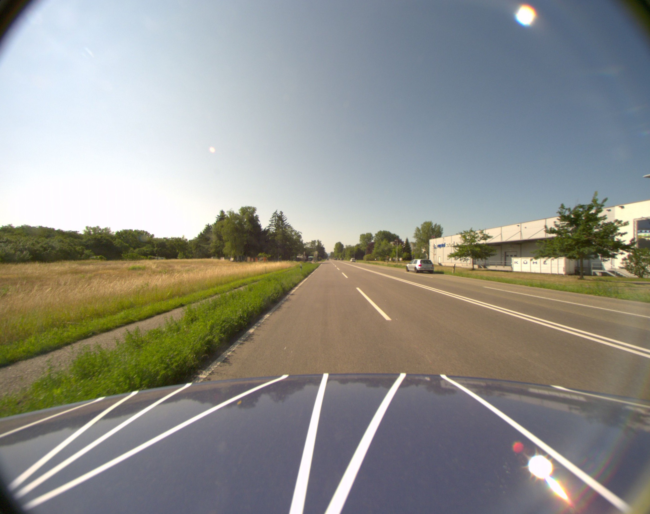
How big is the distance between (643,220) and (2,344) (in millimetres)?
50186

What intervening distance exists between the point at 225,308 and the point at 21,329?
4040 millimetres

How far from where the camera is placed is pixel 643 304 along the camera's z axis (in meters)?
8.12

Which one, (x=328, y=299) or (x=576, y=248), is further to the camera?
(x=576, y=248)

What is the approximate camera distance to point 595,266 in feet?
106

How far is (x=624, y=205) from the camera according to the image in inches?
1140

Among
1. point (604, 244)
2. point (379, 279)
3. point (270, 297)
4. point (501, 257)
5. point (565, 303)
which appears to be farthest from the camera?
point (501, 257)

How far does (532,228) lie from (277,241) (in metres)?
56.8

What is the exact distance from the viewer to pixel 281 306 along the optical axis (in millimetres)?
8114

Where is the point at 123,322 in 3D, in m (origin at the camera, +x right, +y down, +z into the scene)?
(-5.60, 1.74, 6.29)

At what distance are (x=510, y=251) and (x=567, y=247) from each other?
34.9 meters

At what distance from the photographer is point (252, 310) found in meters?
6.15

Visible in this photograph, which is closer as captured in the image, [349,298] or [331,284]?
[349,298]

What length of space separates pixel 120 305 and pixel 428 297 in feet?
35.1

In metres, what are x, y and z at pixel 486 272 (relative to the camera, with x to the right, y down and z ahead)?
(20.35, 1.62, 28.91)

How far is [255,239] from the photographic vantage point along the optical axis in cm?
7000

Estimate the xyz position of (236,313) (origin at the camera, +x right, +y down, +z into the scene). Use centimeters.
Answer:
(-214, 127, 542)

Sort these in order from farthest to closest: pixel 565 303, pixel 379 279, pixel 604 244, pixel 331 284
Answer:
pixel 604 244 > pixel 379 279 > pixel 331 284 > pixel 565 303

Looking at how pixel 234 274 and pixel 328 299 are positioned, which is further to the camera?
pixel 234 274

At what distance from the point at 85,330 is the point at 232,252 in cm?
6938

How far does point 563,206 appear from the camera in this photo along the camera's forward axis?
18.4 m

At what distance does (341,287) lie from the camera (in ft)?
41.2

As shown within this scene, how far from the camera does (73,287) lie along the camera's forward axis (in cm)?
1314
